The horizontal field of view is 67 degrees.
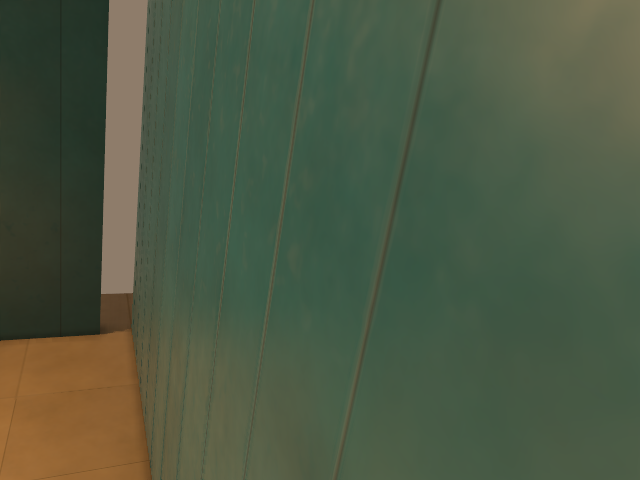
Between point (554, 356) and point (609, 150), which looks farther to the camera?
point (554, 356)

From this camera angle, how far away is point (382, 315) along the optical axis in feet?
1.218

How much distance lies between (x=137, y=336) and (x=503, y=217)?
7.175 feet

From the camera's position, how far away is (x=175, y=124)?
4.282 ft

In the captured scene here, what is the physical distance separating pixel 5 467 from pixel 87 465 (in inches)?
9.73

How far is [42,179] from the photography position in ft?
6.754

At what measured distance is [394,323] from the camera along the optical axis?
357mm

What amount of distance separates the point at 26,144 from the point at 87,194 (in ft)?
0.998

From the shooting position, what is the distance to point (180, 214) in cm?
120.8

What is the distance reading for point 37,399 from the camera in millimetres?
1895

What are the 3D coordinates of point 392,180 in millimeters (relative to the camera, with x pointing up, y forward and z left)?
(45, 362, -54)

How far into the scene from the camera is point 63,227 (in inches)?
84.93

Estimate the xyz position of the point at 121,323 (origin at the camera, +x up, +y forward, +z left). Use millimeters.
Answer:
(-437, 2524, 1039)

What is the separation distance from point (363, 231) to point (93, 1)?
201.4 centimetres

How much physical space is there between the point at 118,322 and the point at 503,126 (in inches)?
101.96

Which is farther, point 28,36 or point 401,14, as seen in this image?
point 28,36

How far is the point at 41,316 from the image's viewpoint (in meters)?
2.251

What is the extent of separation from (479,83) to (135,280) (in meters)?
2.297

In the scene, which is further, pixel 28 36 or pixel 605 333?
pixel 28 36

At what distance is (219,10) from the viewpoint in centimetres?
87.1

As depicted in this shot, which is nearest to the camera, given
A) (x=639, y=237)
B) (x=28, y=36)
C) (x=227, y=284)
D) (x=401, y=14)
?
(x=639, y=237)

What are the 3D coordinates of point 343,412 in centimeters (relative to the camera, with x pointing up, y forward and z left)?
(-15.2, 42.5, -2.1)

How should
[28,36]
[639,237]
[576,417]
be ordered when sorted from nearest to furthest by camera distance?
[639,237] < [576,417] < [28,36]
